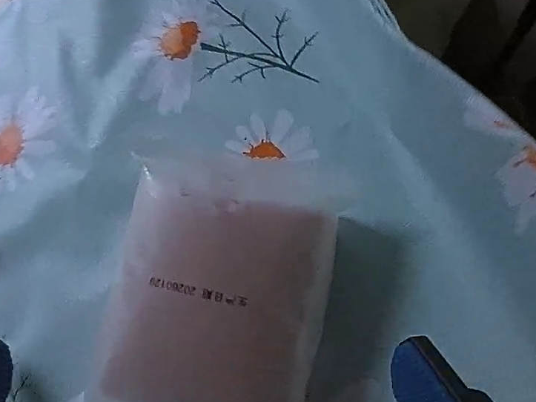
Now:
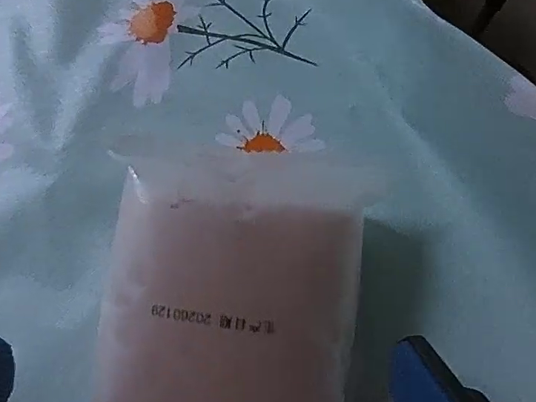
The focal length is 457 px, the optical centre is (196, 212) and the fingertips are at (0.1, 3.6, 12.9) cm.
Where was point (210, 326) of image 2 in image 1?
[194, 297]
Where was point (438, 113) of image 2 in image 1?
[413, 129]
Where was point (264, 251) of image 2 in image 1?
[245, 239]
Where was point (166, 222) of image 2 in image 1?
[168, 211]
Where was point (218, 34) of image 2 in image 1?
[235, 52]
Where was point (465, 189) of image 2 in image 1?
[440, 198]
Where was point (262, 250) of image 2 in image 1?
[244, 237]
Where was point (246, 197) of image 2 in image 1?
[235, 194]
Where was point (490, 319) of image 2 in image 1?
[460, 318]
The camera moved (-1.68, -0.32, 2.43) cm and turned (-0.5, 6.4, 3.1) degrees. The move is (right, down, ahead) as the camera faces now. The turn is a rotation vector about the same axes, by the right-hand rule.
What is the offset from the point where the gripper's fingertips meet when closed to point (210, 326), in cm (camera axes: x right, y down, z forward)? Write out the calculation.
Same point in image 1: (194, 297)
Lens distortion: small
Without the rotation = (194, 297) rotated by (0.5, -6.4, -3.1) degrees = (147, 295)
Shift in x = 147 − 210 = -63 px
Pixels from centre = 147 − 196 = -49 px
Depth = (focal length × move right − pixels from centre × move ahead) / shift = (457 × (-1.68) − (-49) × 2.43) / (-63) = (-767.76 − (-119.07)) / (-63) = -648.69 / (-63) = 10.3 cm
Right of the camera = (x − centre x) × depth / focal length = (210 − 196) × 10.3 / 457 = 0.3 cm
Down from the camera = (y − centre y) × depth / focal length = (326 − 212) × 10.3 / 457 = 2.6 cm
From the fingertips = (right, down, depth) − fingertips = (0.3, 2.6, 10.3) − (0.1, 3.6, 12.9) = (0.2, -1.0, -2.6) cm
Would closing now pinch that exact spot? maybe
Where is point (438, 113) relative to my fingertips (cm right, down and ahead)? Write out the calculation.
Same point in image 1: (413, 129)
Lens distortion: too large to triangulate
Estimated depth ≈ 12.0 cm
Right of the camera ≈ 7.2 cm
Down from the camera ≈ -2.9 cm
From the fingertips = (right, down, depth) − fingertips = (7.2, -2.9, 12.0) − (0.1, 3.6, 12.9) = (7.1, -6.5, -0.9) cm
Would closing now pinch that exact spot? no
